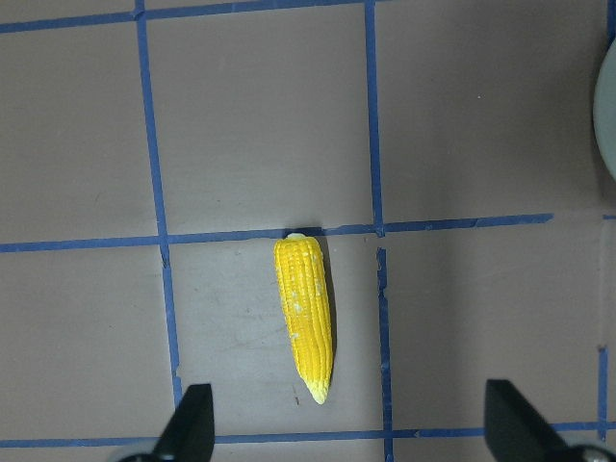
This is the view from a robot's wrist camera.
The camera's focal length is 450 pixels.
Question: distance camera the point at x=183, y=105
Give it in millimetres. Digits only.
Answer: 480

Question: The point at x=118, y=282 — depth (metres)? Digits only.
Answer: 0.508

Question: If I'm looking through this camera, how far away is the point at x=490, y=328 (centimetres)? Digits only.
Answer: 49.6

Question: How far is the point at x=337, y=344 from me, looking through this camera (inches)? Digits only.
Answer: 20.0

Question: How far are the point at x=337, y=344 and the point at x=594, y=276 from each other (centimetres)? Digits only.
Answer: 29.0

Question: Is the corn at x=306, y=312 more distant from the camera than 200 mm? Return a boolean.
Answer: True

